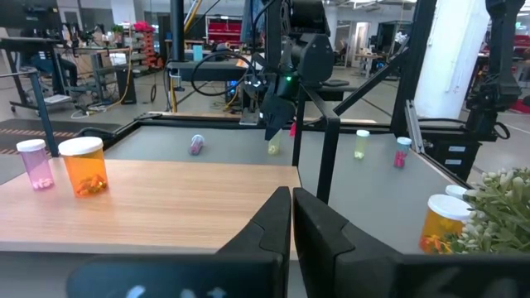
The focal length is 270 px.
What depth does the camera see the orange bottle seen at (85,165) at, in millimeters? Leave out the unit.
337
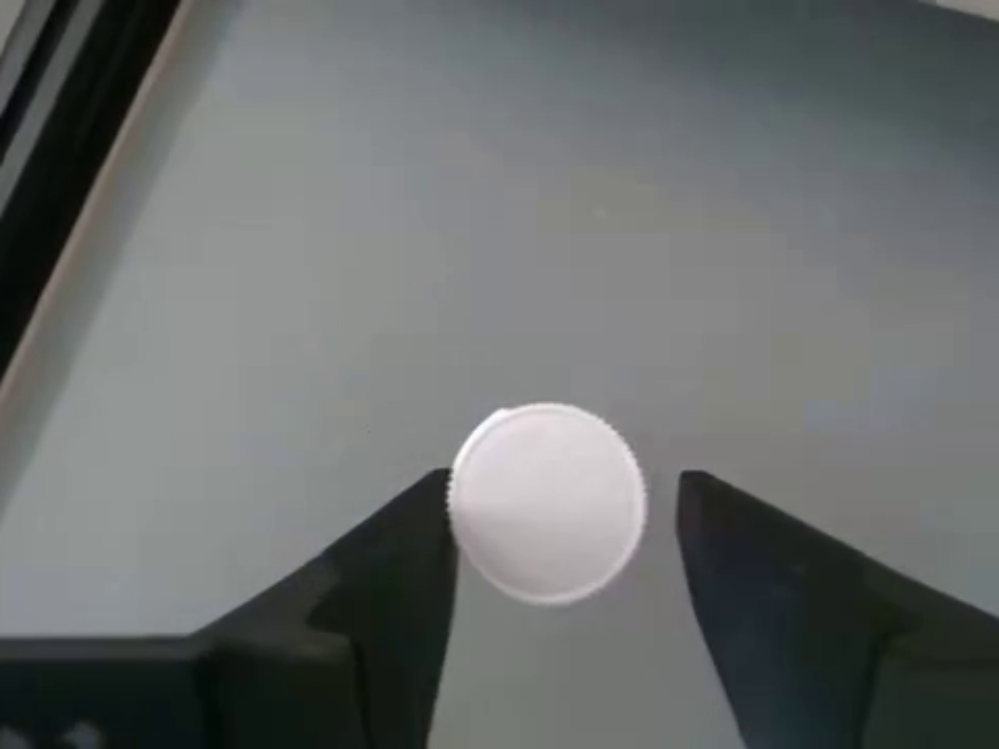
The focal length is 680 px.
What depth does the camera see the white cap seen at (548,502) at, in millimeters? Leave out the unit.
85
